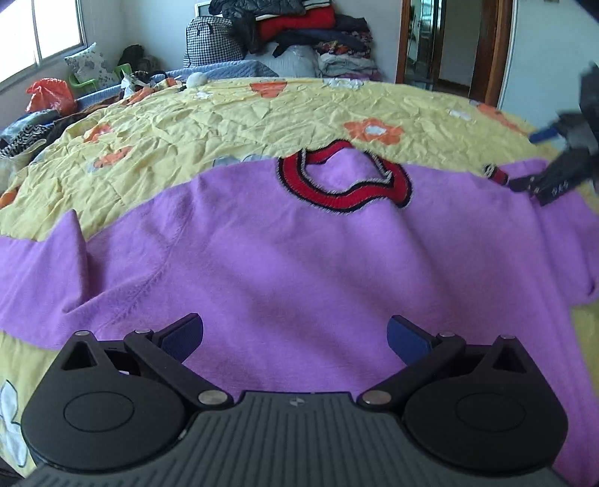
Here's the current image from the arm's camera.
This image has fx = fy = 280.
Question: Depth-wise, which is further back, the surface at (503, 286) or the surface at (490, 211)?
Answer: surface at (490, 211)

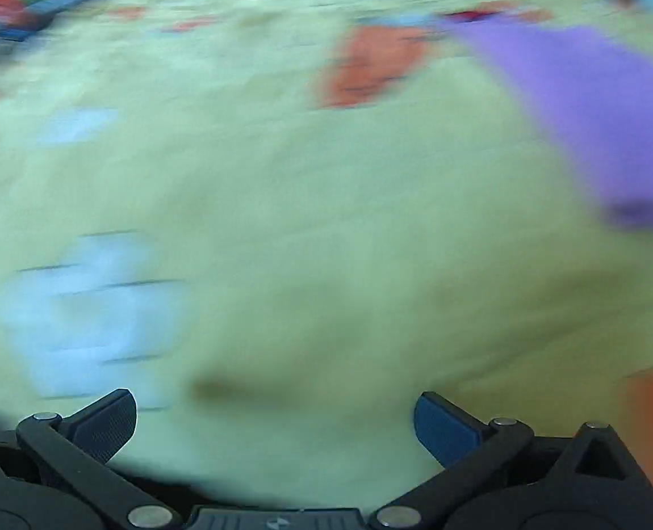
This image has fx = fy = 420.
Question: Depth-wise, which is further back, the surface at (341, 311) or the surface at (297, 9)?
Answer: surface at (297, 9)

